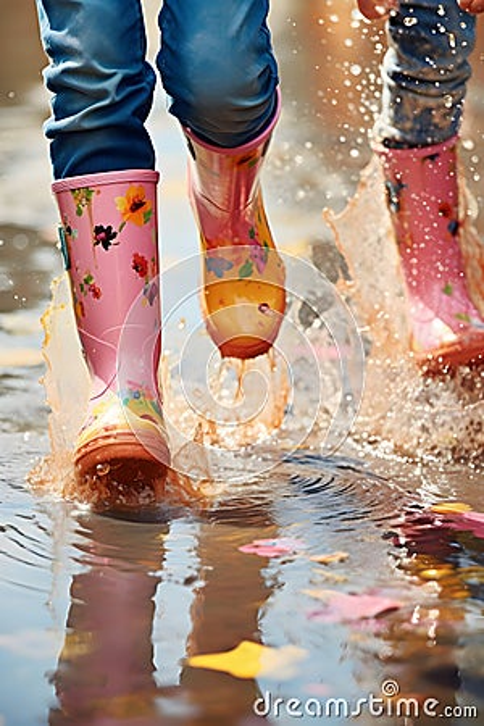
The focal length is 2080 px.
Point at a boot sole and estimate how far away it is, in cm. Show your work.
Pixel: (123, 468)
Endpoints: (75, 467), (166, 470)
Size in pixels = √((166 − 75)² + (470 − 467)²) = 91 px
Real size ≈ 7.6 cm
Distance from the camera = focal length × real size ÷ size in pixels = 2080 × 7.6 ÷ 91 = 173.7 cm
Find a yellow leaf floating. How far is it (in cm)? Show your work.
Pixel: (252, 660)
Endpoints: (187, 662), (305, 657)
Size in pixels = √((305 − 187)² + (662 − 657)²) = 118 px
Real size ≈ 7.6 cm
Distance from the camera = focal length × real size ÷ size in pixels = 2080 × 7.6 ÷ 118 = 134.0 cm
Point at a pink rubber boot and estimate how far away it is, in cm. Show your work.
Pixel: (118, 328)
Endpoints: (108, 173), (128, 499)
Size in pixels = √((128 − 108)² + (499 − 173)²) = 327 px
Real size ≈ 28.0 cm
Distance from the camera = focal length × real size ÷ size in pixels = 2080 × 28.0 ÷ 327 = 178.1 cm
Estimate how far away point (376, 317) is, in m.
2.33
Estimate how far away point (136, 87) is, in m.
1.78
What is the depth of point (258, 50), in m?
1.86
